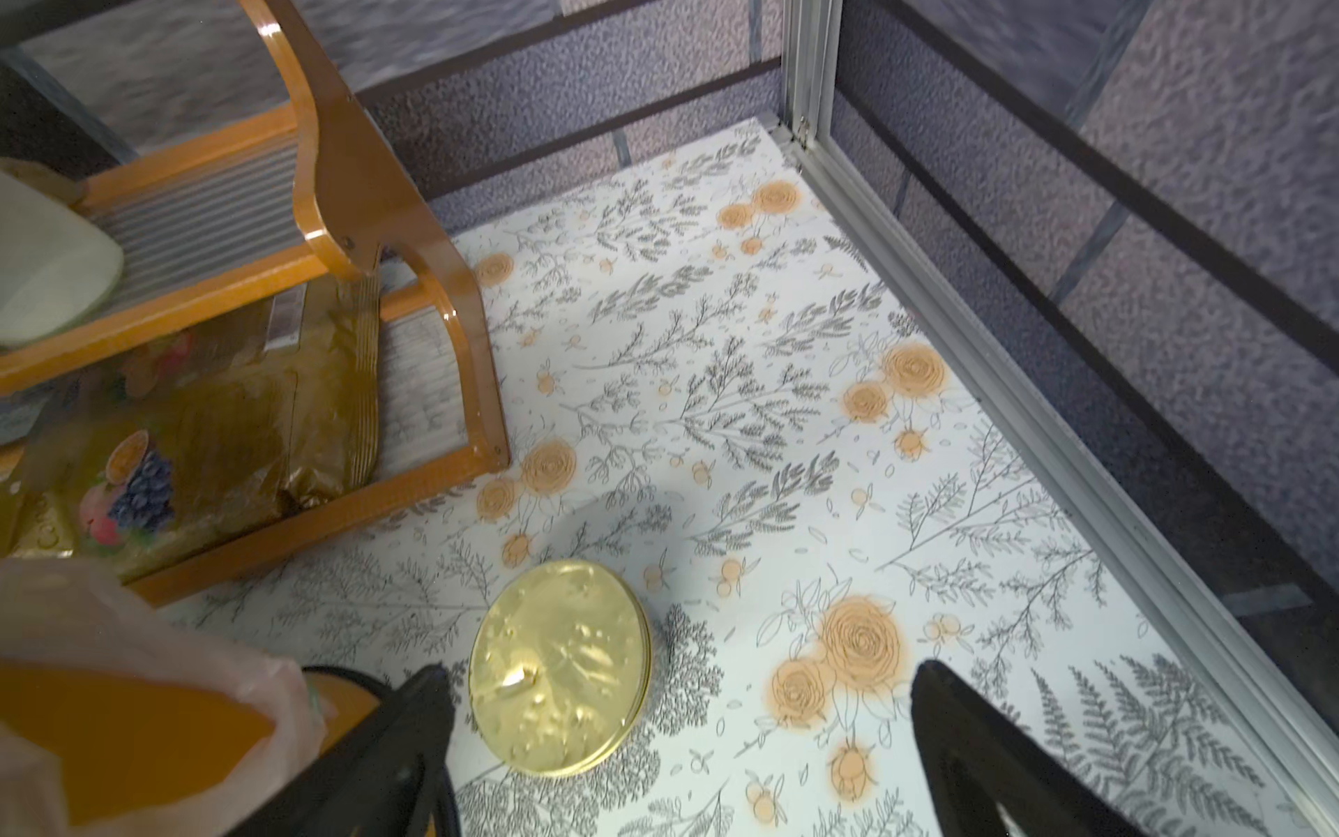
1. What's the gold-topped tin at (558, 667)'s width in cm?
8.4
